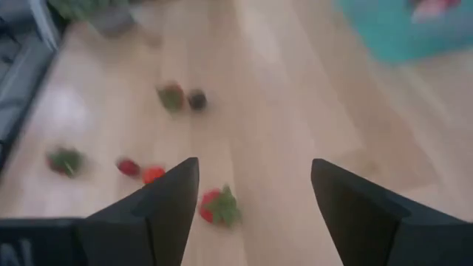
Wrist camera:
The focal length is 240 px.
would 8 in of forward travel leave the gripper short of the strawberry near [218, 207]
no
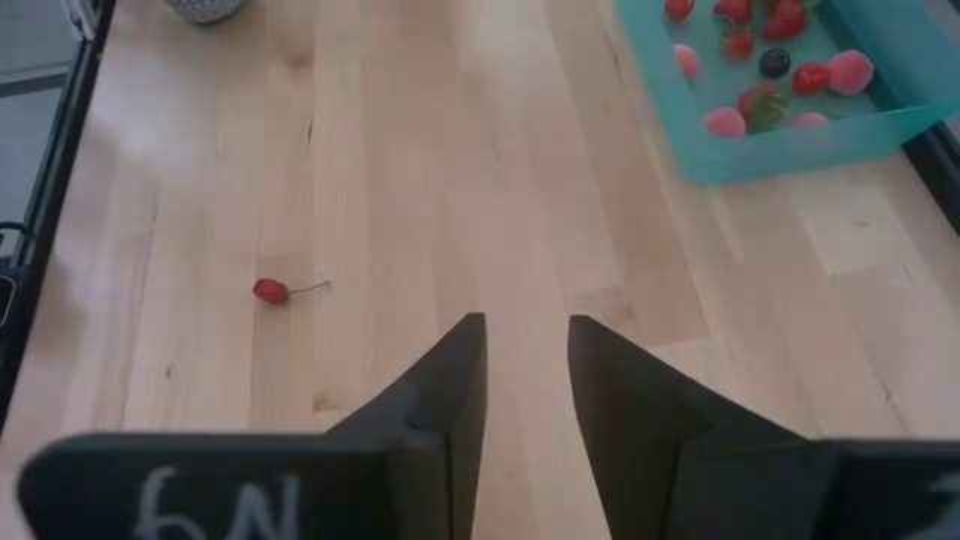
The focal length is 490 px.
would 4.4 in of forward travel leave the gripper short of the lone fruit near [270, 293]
yes
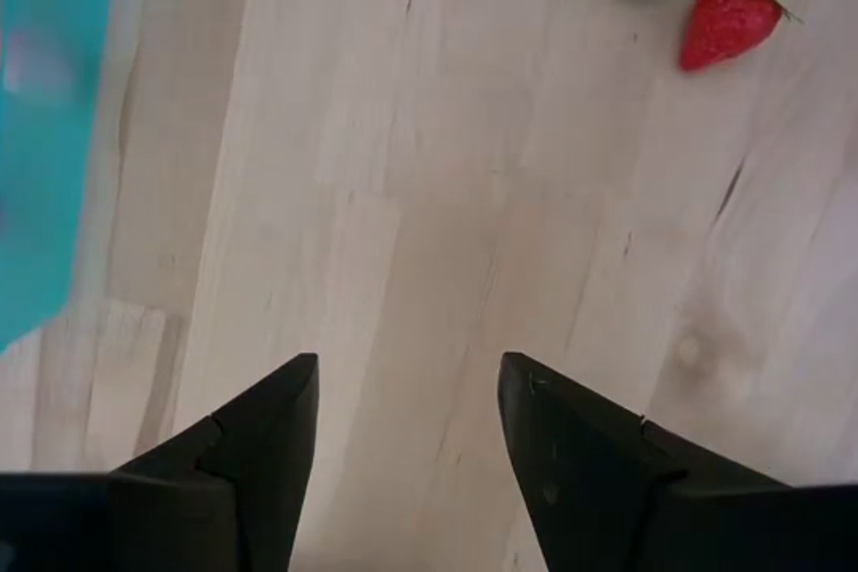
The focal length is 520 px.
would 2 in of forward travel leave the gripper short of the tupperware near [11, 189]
yes
